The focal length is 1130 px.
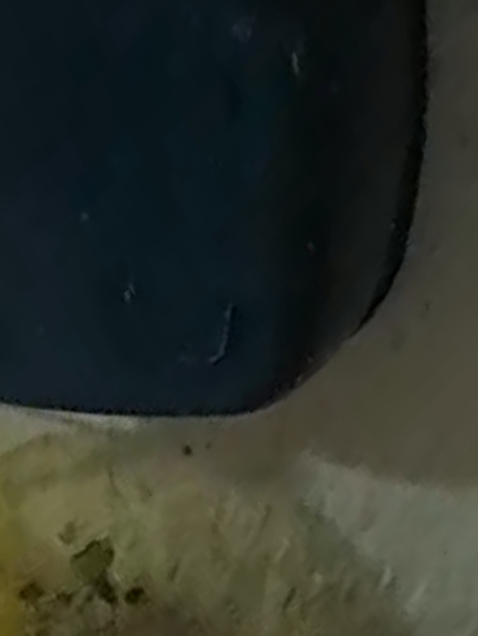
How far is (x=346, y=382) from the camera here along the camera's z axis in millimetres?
482

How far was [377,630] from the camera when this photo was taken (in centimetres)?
53.0

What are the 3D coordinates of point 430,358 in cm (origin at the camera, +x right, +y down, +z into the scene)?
(7.8, 1.7, 47.2)

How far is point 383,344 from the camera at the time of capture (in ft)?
1.546

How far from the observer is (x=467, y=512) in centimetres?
49.8

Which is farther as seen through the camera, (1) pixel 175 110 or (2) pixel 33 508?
(2) pixel 33 508

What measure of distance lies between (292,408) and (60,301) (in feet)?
0.467

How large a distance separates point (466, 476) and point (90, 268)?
0.204 metres

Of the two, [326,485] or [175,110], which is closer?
[175,110]

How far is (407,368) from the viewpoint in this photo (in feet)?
1.561

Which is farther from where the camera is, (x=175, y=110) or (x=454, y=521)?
(x=454, y=521)

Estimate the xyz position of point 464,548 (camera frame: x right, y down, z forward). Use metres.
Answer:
(0.100, 0.103, 0.505)

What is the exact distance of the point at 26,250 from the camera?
379mm

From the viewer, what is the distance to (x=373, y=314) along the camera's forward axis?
0.464 m

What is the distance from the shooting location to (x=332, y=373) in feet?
1.573

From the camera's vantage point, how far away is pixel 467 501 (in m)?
0.497

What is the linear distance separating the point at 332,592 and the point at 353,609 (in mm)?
14

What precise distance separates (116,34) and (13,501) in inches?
9.55

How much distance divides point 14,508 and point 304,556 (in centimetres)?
13.7

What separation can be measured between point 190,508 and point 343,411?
0.087 metres

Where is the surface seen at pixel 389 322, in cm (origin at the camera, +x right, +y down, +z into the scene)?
(6.0, 0.2, 46.7)
